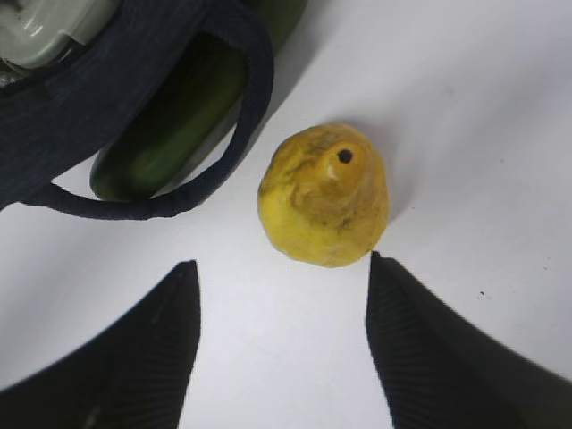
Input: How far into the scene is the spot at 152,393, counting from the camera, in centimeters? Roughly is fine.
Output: 8 centimeters from the camera.
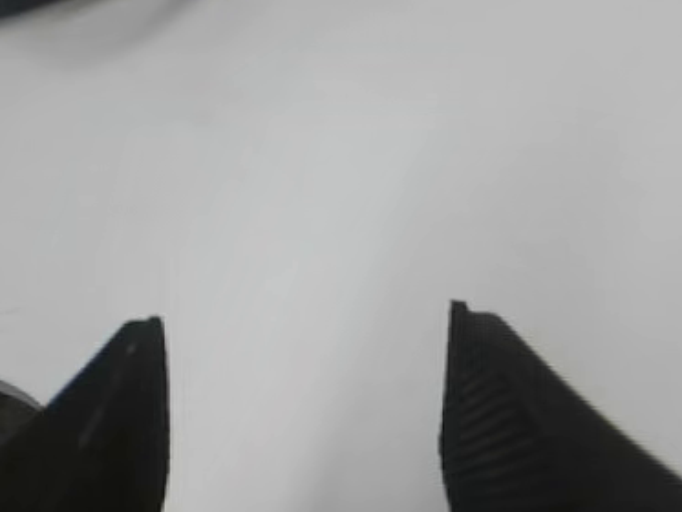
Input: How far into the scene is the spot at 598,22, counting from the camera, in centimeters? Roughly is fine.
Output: 45 centimeters from the camera.
